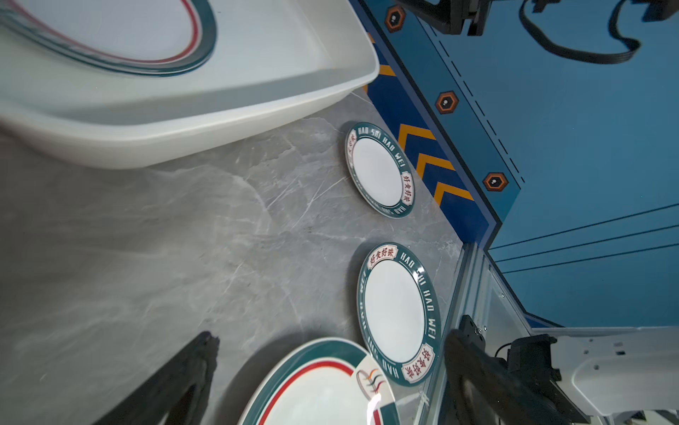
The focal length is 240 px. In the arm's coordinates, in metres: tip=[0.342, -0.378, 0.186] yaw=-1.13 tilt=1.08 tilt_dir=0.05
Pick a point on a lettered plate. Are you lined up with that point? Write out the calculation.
Lettered plate: at (399, 316)
Going straight down, the gripper lands at: (218, 344)
Offset right in the picture ≈ 0.252 m
Offset up in the picture ≈ 0.034 m
Picture right, in the arm's axes = (cos(yaw), sin(yaw)) = (cos(-1.13), sin(-1.13)) = (0.427, -0.904)
Picture up, in the arm's axes = (-sin(yaw), cos(yaw)) = (0.904, 0.427)
Move = offset right * picture right + offset up * picture up = 0.252 * (0.427, -0.904) + 0.034 * (0.904, 0.427) = (0.138, -0.213) m
New position = tip + move = (0.342, -0.378) + (0.138, -0.213) = (0.480, -0.591) m
Distance to move = sqrt(0.138^2 + (-0.213)^2) = 0.254 m
Lined up (within 0.02 m)? 0.254 >= 0.02, so no
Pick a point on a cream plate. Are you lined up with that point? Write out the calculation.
Cream plate: at (329, 384)
Going straight down, the gripper lands at: (218, 344)
Offset right in the picture ≈ 0.120 m
Offset up in the picture ≈ -0.037 m
Picture right, in the arm's axes = (cos(yaw), sin(yaw)) = (cos(-1.13), sin(-1.13)) = (0.427, -0.904)
Picture up, in the arm's axes = (-sin(yaw), cos(yaw)) = (0.904, 0.427)
Move = offset right * picture right + offset up * picture up = 0.120 * (0.427, -0.904) + (-0.037) * (0.904, 0.427) = (0.018, -0.124) m
New position = tip + move = (0.342, -0.378) + (0.018, -0.124) = (0.360, -0.502) m
Distance to move = sqrt(0.018^2 + (-0.124)^2) = 0.125 m
Lined up (within 0.02 m)? 0.125 >= 0.02, so no
